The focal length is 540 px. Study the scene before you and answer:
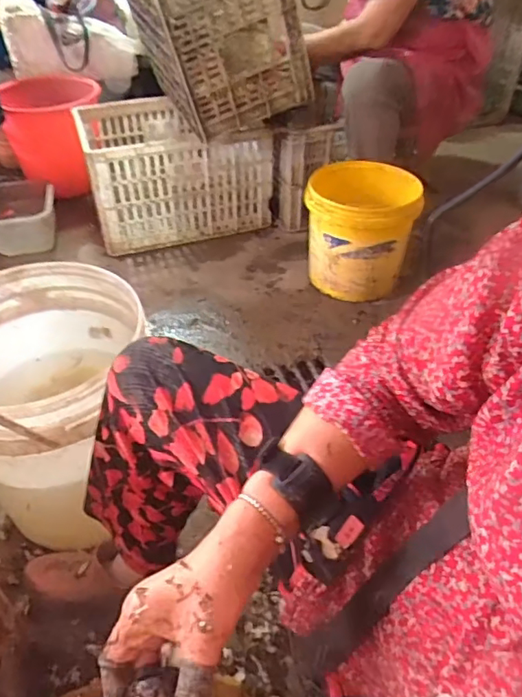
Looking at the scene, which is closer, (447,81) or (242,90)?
(242,90)

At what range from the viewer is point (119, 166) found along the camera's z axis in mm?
1420

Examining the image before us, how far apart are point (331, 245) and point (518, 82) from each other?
138.2 centimetres

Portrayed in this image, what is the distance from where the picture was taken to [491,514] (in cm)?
28.9

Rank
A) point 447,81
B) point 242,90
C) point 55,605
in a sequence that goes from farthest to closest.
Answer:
point 447,81
point 242,90
point 55,605

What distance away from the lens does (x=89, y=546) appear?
0.893 meters

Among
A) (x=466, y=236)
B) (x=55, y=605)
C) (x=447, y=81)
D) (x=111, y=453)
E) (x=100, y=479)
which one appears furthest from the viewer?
(x=466, y=236)

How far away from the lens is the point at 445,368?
323 mm

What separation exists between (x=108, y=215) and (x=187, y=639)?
54.59 inches

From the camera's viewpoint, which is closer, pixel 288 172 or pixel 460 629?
pixel 460 629

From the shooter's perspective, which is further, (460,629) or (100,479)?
(100,479)

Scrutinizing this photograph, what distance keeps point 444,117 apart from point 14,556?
1.487 meters

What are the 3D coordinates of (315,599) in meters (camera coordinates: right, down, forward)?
(0.045, 0.206, 0.446)

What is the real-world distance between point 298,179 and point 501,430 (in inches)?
53.15

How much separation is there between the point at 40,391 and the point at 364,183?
2.876 ft

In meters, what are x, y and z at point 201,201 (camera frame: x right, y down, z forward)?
(-0.179, -0.441, 1.626)

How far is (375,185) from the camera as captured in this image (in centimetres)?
131.5

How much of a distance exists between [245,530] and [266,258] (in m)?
1.292

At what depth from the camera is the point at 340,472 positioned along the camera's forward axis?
1.343 ft

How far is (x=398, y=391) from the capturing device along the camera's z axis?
403 millimetres

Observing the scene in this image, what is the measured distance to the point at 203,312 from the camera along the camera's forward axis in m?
1.365

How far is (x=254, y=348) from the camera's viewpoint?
4.141ft

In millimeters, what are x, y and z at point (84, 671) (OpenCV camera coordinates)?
(-251, 461, 772)
